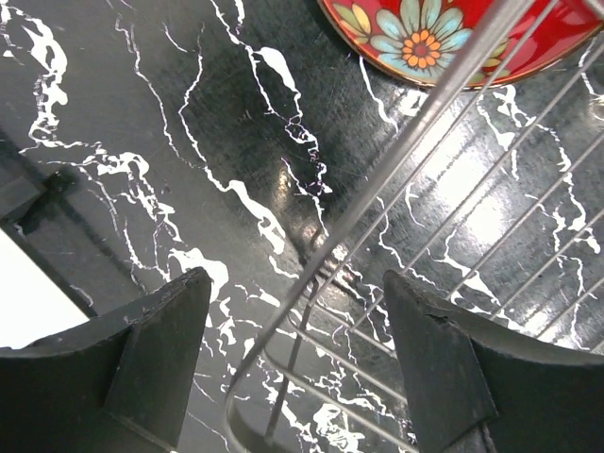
Q: Checking: how far is pixel column 22, row 223 from my camera right now (centimeters)? Reply in plain English.
A: Looking through the camera, pixel column 22, row 223 is about 23.1 cm away.
Q: how far is pixel column 109, row 166 from pixel column 217, row 187 in real life
Give it in centimeters. Reply in plain English.
A: A straight line from pixel column 217, row 187 to pixel column 109, row 166 would be 6.6 cm long.
Q: Which object has the greater depth, pixel column 133, row 40 or pixel column 347, row 339? Reply in plain English.
A: Of pixel column 133, row 40 and pixel column 347, row 339, the one sitting further away is pixel column 347, row 339.
Q: Which is farther from the spot the photo was taken from, pixel column 344, row 430 or pixel column 109, row 166? Reply in plain English.
A: Comparing pixel column 109, row 166 and pixel column 344, row 430, the more distant object is pixel column 344, row 430.
Q: depth of pixel column 217, row 187
Give it in centimeters. Reply in plain English.
A: In this image, the depth of pixel column 217, row 187 is roughly 21.6 cm.
Q: What's the depth of pixel column 3, row 213 in this frame (centimeters)? Reply in plain English.
A: The camera's distance to pixel column 3, row 213 comes out to 19.4 cm.
